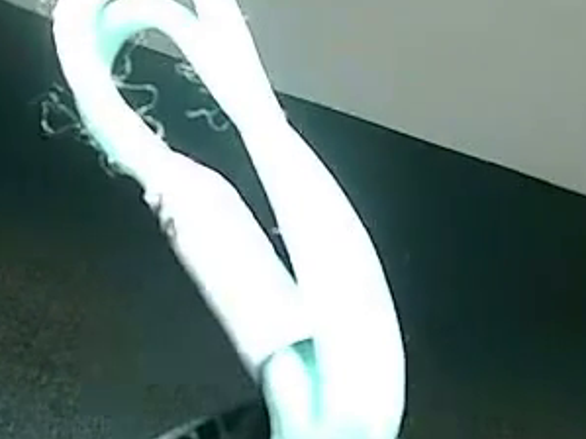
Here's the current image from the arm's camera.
[INFO] greater camera distance (the spot at (441, 161), the spot at (475, 349)): The spot at (441, 161)
[INFO] the spot at (475, 279) z distance from camera: 39.9 centimetres
[INFO] camera depth of the spot at (120, 283): 39.6 centimetres
